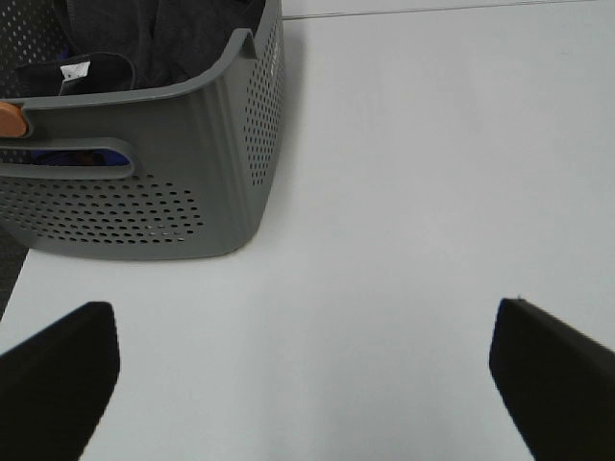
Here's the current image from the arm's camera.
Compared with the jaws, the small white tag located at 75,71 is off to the left.
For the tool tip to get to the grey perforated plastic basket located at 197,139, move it 2.7in left, 0.2in up and 8.2in forward.
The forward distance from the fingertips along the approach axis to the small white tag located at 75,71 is 12.7in.
